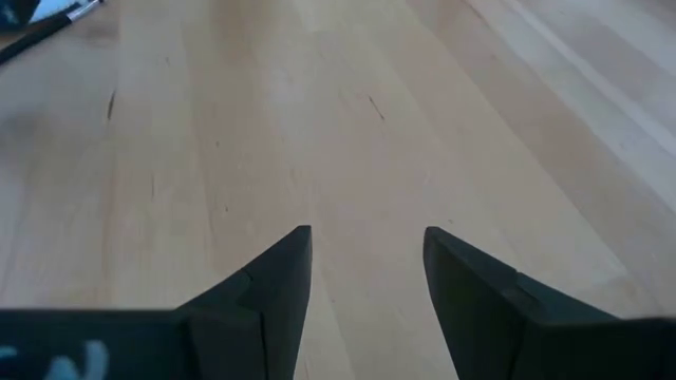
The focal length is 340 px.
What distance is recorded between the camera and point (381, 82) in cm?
23.5

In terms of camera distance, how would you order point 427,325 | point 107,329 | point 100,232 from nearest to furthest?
point 107,329, point 427,325, point 100,232

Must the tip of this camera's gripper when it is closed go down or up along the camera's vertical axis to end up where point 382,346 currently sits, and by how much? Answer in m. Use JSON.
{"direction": "down", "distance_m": 0.044}

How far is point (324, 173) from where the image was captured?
0.189 meters

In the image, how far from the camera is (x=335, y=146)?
0.659ft

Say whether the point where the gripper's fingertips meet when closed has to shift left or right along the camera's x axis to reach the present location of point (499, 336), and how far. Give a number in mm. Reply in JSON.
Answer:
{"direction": "right", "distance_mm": 21}

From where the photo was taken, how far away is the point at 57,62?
0.246 metres

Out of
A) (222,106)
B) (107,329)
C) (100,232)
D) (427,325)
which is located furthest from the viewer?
(222,106)

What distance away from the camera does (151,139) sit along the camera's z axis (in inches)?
7.99

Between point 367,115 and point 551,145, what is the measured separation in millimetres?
111

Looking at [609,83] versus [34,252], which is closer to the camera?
[34,252]

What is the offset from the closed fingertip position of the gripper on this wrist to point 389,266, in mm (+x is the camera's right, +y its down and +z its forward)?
(13, 16, 48)

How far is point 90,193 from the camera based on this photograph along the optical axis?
0.180 m

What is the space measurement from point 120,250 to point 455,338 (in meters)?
0.152

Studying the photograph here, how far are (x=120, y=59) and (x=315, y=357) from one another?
0.248 m

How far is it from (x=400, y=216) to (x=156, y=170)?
0.135 m

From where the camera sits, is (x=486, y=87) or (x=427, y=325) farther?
(x=486, y=87)

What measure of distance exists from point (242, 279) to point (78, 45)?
0.948 ft

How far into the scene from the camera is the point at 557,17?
0.947 feet

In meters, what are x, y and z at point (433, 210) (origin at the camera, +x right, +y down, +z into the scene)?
(0.049, 0.010, 0.175)

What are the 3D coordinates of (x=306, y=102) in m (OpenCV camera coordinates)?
(-0.020, -0.057, 0.222)

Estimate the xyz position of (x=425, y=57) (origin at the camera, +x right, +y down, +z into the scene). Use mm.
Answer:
(65, -98, 253)

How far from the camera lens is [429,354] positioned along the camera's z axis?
13.6 centimetres

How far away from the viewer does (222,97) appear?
0.225 m

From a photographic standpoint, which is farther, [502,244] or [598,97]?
[598,97]

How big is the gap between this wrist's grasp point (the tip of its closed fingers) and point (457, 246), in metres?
0.029

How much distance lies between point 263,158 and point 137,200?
68 millimetres
